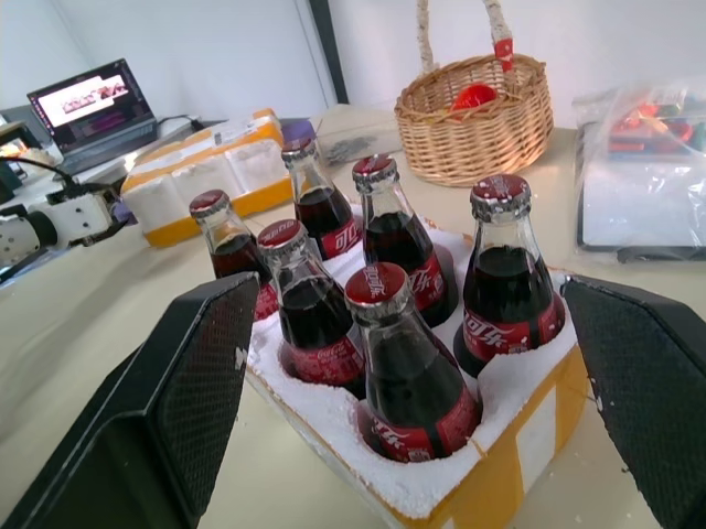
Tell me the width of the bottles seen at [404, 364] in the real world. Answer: 0.036 m
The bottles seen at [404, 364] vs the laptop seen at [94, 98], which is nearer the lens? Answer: The bottles
